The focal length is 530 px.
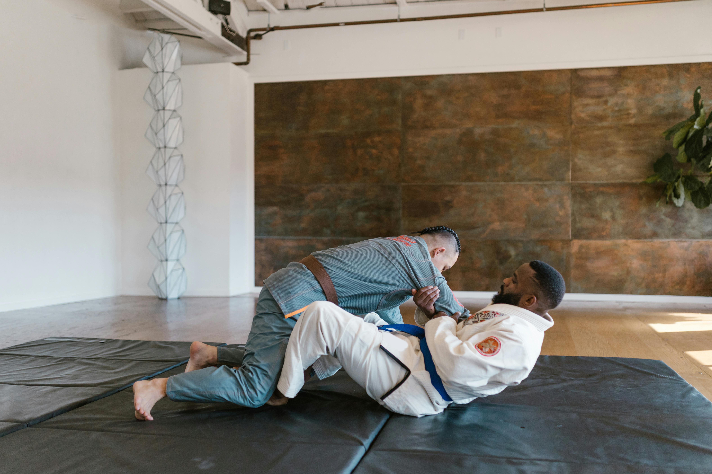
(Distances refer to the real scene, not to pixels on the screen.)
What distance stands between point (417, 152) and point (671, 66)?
3.04 meters

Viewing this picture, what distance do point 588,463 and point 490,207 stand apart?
4.98 m

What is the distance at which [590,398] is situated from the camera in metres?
2.28

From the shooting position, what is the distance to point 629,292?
20.4 feet

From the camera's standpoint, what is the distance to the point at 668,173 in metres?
5.80

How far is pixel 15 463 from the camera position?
160 cm

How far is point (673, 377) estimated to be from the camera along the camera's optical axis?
8.57ft

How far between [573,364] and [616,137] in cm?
420

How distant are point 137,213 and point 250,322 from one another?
121 inches

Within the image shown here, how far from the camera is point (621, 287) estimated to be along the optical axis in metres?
6.22

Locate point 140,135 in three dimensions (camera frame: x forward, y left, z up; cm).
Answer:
(679, 278, 131)

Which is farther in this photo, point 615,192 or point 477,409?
point 615,192

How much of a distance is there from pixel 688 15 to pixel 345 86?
4.00 m

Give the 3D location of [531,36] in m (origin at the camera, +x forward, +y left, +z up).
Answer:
(6.25, -2.09, 2.38)

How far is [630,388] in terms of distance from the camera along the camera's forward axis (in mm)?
2434

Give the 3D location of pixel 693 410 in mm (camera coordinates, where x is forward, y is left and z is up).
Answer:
(2105, -1352, -694)

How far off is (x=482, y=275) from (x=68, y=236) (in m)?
4.88

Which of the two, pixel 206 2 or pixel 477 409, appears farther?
pixel 206 2

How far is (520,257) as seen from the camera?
20.8 feet

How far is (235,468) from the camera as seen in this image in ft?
5.13

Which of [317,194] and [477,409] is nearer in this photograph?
[477,409]
